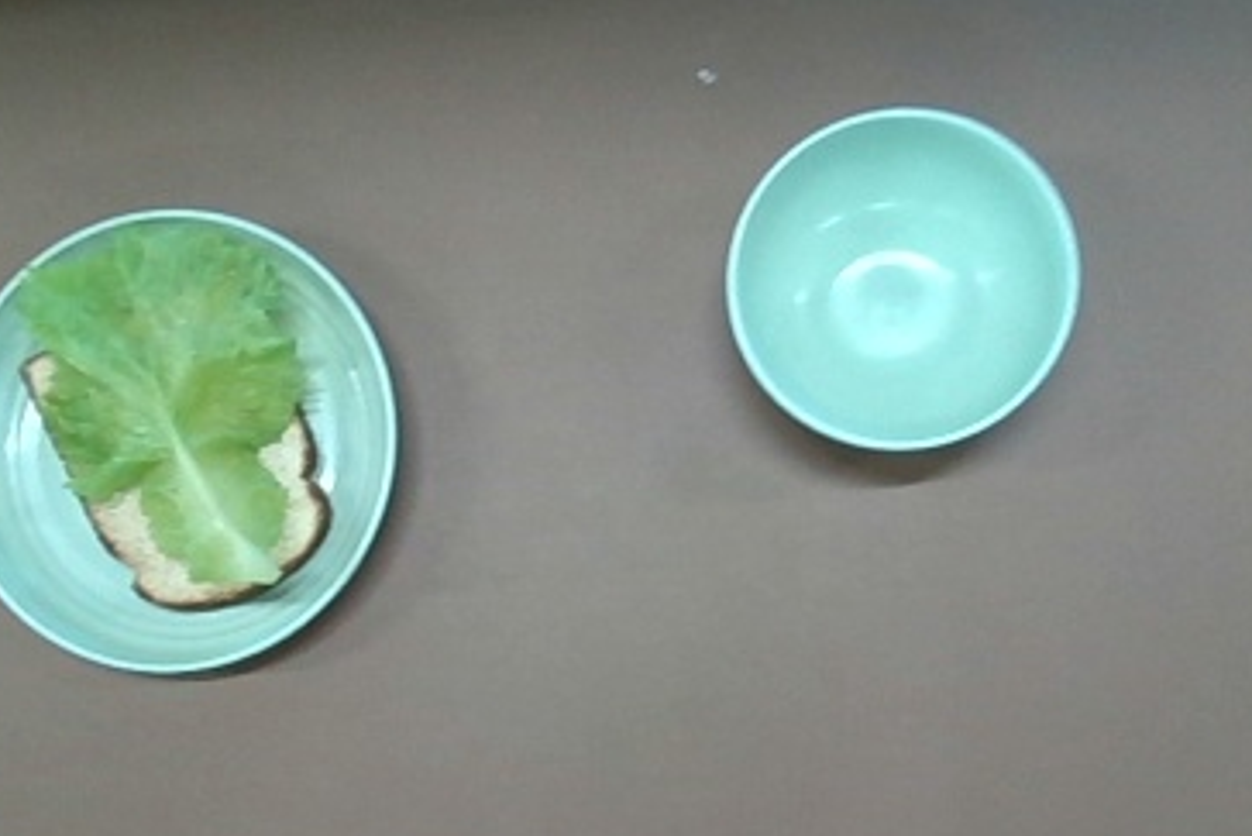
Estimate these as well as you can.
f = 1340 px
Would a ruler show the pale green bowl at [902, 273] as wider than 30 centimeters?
No
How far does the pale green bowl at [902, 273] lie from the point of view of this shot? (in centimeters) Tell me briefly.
The pale green bowl at [902, 273] sits about 55.8 centimeters away.
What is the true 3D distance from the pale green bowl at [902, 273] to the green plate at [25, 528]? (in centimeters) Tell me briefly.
39.4 centimeters or so.
